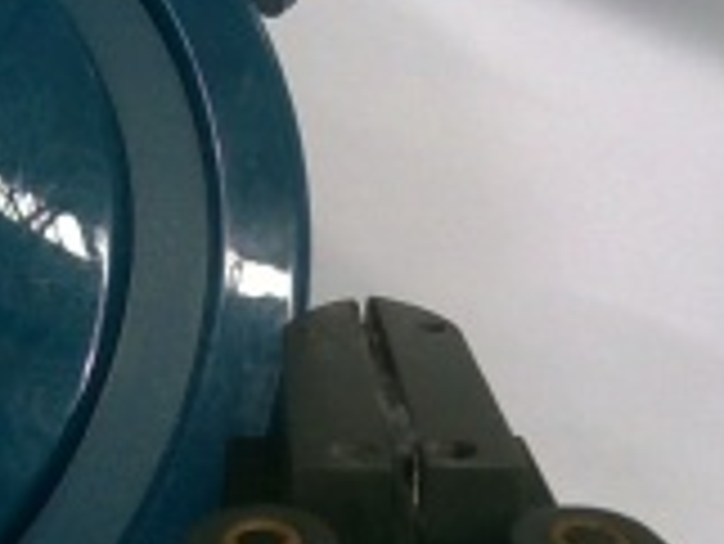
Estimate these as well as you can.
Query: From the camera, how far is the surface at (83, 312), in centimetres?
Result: 10.1 cm
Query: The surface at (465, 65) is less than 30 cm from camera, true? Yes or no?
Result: yes
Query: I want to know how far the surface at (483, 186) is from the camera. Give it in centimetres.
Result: 18.9 cm
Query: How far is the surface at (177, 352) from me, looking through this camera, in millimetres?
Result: 99 mm
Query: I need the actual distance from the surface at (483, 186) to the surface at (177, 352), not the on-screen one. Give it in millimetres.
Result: 102 mm
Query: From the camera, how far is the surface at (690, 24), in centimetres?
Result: 20.5 cm
